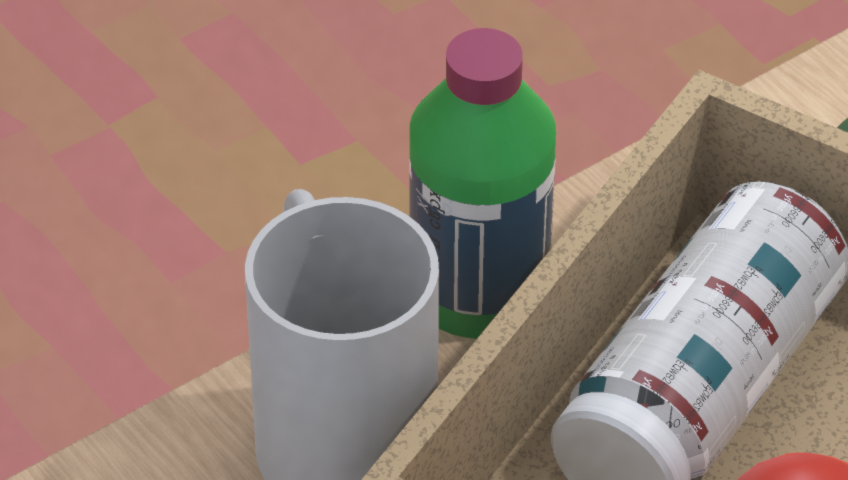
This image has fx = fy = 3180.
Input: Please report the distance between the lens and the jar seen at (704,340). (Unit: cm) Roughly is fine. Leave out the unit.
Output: 124
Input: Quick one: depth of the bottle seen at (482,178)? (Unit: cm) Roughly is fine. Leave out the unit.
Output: 125
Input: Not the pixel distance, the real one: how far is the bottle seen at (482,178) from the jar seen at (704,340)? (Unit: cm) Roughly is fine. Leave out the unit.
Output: 11
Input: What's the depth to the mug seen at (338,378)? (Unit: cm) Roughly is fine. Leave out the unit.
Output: 120
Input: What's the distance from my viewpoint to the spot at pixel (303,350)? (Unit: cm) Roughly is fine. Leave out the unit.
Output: 119
